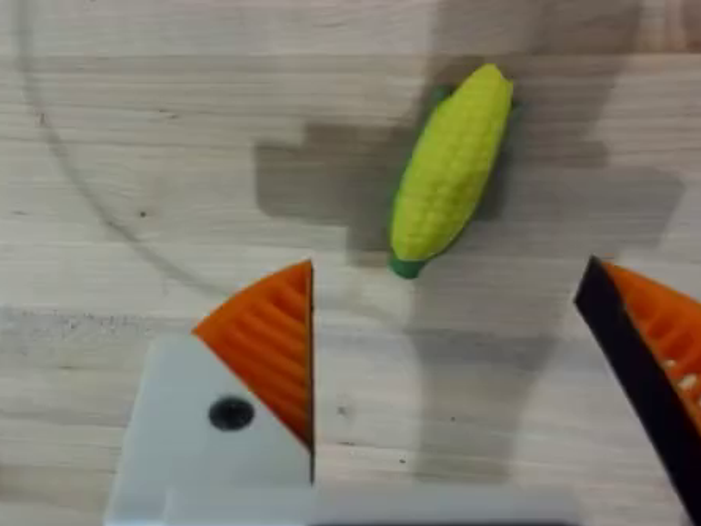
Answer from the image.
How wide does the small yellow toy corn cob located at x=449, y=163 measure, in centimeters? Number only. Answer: 3.0
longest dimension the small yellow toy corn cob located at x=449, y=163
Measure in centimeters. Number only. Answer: 9.2
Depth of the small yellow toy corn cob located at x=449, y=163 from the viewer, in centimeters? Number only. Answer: 20.9
